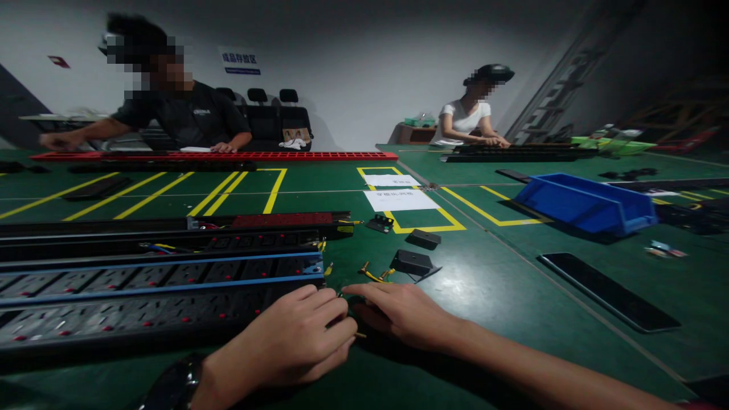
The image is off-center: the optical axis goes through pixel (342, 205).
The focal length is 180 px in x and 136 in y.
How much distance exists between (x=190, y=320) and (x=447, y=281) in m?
0.40

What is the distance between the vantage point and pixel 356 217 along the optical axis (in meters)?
0.49

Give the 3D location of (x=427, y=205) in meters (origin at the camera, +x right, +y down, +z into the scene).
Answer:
(0.267, -0.001, 0.559)

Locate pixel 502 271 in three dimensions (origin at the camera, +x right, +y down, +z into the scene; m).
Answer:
(0.320, 0.177, 0.354)

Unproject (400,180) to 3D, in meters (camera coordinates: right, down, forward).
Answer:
(0.238, -0.137, 0.727)

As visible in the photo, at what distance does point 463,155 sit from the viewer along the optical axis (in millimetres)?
961

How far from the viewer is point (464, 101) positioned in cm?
128.2

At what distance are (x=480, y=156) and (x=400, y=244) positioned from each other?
3.214 ft

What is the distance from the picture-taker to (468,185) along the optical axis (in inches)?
28.25

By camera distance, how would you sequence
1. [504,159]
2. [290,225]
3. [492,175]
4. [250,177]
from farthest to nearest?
[504,159] → [492,175] → [250,177] → [290,225]

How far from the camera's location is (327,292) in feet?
0.73

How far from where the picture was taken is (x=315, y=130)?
2.60m

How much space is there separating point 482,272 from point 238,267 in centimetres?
45.5

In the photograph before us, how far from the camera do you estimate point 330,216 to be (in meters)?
0.41

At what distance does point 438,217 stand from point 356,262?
1.017 ft

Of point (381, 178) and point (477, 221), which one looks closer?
point (477, 221)

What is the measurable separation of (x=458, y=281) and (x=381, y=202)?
324 mm

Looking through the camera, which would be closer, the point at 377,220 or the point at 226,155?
the point at 377,220

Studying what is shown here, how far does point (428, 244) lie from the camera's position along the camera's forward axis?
396 millimetres

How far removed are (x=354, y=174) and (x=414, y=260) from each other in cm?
53.5

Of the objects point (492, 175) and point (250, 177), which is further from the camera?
point (492, 175)

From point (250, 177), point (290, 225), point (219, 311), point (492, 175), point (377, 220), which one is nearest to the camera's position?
point (219, 311)

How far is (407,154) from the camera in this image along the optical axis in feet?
3.53
